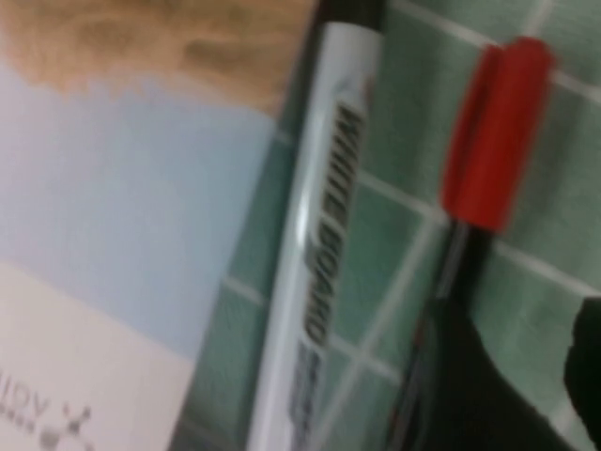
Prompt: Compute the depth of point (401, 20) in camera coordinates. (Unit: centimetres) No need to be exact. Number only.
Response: 14

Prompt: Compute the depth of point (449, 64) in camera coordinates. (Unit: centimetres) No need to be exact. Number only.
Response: 14

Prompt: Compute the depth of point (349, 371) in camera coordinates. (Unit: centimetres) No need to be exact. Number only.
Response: 15

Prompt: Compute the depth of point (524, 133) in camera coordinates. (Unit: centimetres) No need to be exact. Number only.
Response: 13

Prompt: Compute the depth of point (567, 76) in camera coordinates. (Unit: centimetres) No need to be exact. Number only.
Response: 13

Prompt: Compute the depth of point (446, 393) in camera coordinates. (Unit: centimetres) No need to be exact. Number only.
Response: 8

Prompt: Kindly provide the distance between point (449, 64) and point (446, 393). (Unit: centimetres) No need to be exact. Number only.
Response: 9

